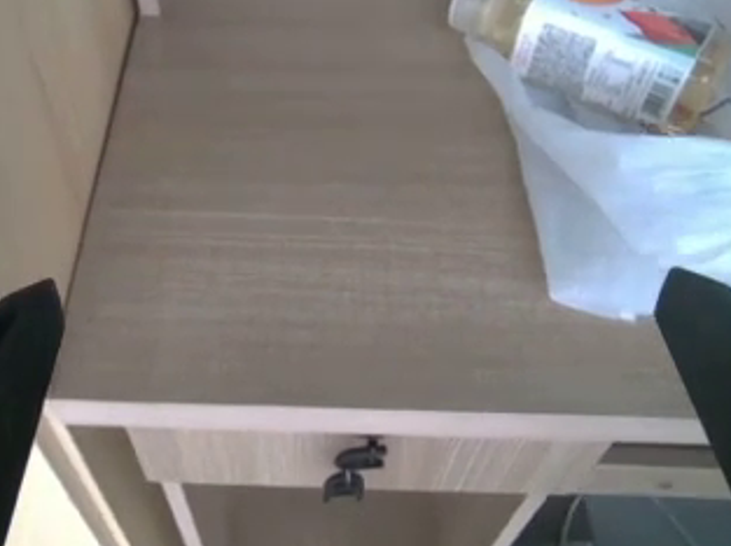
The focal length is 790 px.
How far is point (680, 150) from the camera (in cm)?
33.9
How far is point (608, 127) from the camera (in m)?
0.487
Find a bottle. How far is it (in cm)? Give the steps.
Location: (629, 59)
Endpoints: (454, 0), (720, 89)
Size in pixels = sqrt((720 - 454)^2 + (89 - 0)^2) = 280 px
Physical size: about 17.2 cm
Distance = focal length * physical size / size in pixels = 790 * 17.2 / 280 = 48.5 cm
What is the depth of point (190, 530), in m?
0.651
